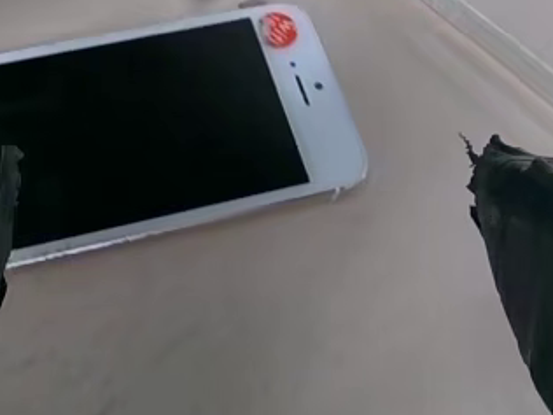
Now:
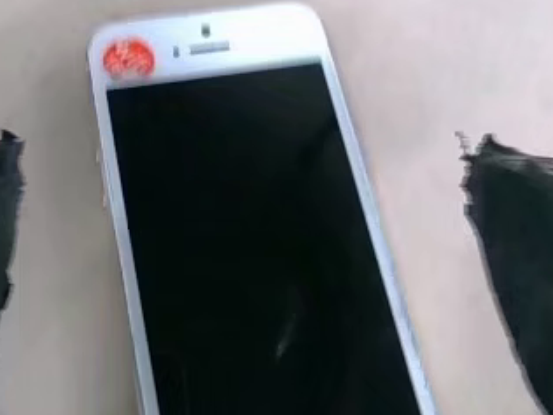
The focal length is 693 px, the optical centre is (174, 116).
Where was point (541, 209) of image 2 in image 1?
on the gripper
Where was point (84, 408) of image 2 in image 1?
out of view
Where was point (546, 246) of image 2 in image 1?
on the gripper
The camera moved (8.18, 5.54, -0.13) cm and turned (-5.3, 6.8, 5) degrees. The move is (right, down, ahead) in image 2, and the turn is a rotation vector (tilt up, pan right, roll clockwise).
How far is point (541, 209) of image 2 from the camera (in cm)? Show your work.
Same point in image 1: it moves with the camera, so can't triangulate
Depth ~ 8.1 cm
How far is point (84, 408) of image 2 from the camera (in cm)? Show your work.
Same point in image 1: out of view, so can't triangulate
Depth ~ 12.8 cm
